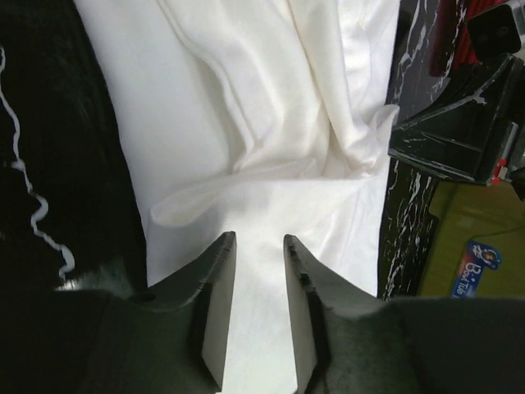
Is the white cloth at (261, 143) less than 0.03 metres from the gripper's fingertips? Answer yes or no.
no
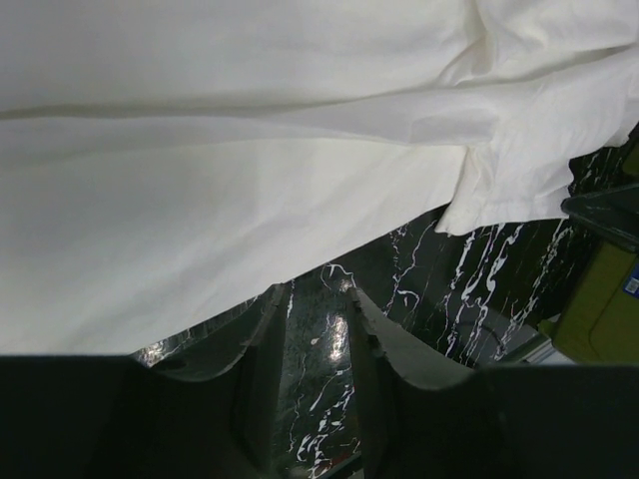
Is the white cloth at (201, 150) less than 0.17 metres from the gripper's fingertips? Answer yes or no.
yes
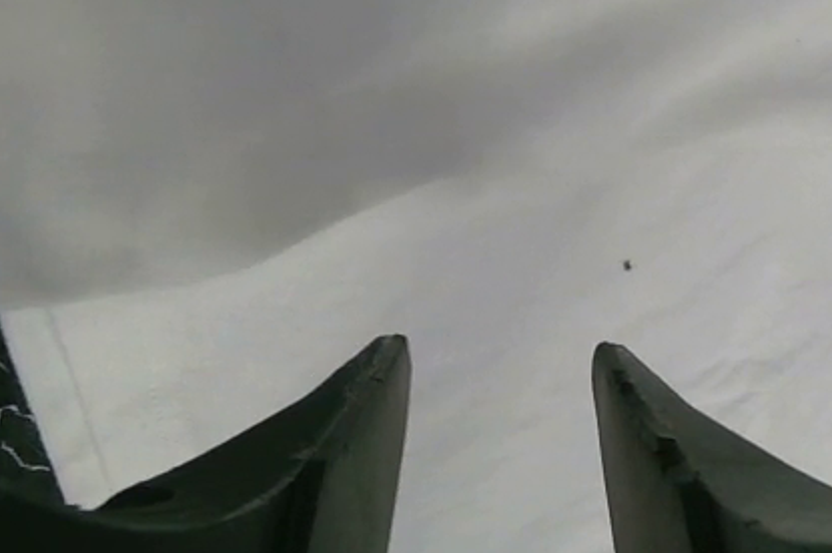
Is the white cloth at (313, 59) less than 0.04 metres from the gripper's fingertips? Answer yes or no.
no
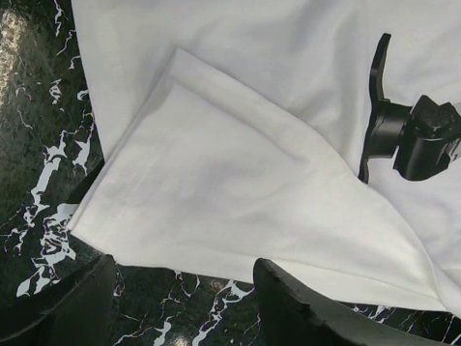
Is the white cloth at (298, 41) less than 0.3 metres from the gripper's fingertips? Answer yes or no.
yes
